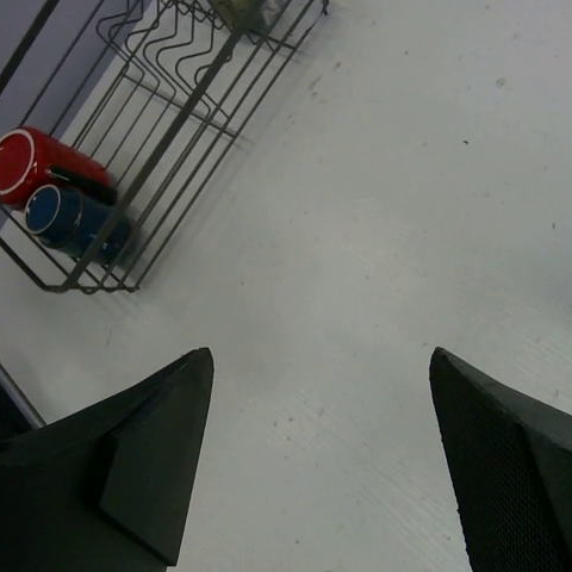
Input: Which thirds line would the red mug near (29,160) have to cross the centre of the frame to reach: right or left? Return JSON.
Output: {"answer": "right"}
Input: Would turning the camera left swing it toward or away from the red mug near (29,160)? Return JSON.
Output: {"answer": "toward"}
